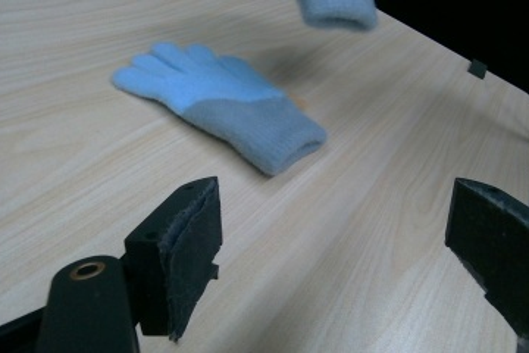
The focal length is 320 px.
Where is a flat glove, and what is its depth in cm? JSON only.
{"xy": [222, 103], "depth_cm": 19.3}
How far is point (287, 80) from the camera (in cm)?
25.6
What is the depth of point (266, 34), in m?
0.294
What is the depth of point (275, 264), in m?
0.152
